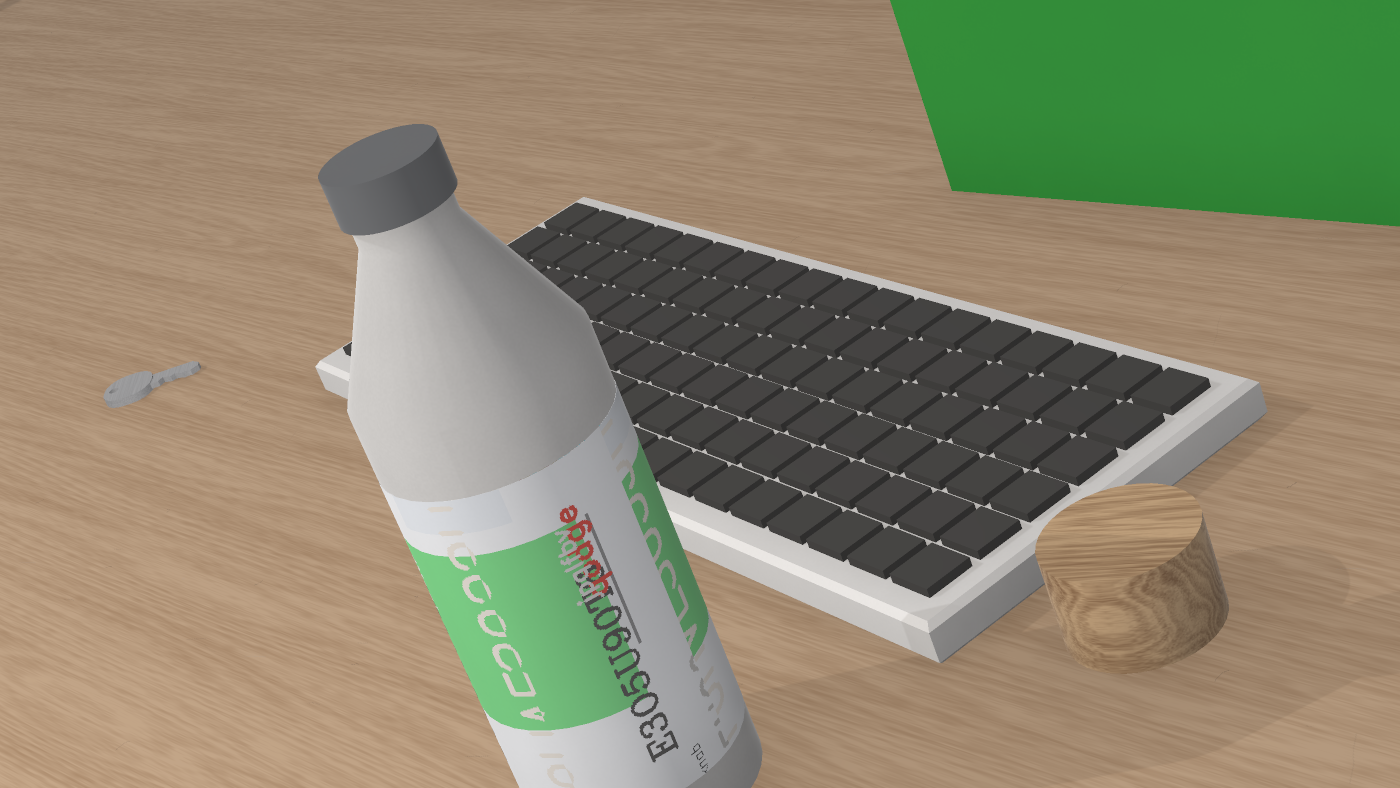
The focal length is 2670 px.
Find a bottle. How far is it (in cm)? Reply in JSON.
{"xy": [526, 493], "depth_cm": 63.4}
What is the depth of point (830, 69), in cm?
110.9
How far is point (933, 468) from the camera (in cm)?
76.9
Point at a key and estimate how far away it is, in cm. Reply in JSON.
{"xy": [144, 384], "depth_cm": 105.5}
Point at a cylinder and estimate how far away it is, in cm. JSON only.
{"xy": [1132, 578], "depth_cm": 66.7}
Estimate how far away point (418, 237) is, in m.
0.62
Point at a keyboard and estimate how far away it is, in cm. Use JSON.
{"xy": [864, 419], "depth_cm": 80.7}
